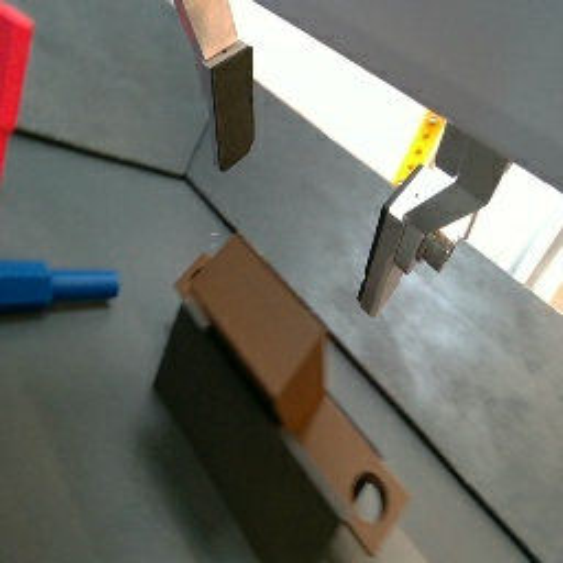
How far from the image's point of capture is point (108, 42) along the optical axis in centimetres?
42.3

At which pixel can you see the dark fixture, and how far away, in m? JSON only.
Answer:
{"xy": [210, 418], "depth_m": 0.186}

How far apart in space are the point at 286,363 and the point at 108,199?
0.944 ft

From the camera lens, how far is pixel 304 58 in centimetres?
74.9

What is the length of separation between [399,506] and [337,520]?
0.051 m

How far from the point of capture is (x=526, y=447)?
333 mm

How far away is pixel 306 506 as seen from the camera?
15.5 centimetres

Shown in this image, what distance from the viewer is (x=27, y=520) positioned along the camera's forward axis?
13.2 centimetres

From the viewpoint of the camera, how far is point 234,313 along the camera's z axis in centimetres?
15.5

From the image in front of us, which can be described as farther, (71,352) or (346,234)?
(346,234)

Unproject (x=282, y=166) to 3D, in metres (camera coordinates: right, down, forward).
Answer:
(0.012, -0.133, 0.517)

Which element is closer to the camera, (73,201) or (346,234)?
(73,201)

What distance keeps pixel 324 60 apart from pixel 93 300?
0.654 m

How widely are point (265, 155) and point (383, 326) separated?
0.268 m

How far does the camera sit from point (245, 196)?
0.500m

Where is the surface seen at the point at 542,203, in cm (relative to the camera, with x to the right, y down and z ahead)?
(38.7, -8.8, 49.4)

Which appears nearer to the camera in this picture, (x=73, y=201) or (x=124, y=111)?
(x=73, y=201)

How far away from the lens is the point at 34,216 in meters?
0.267
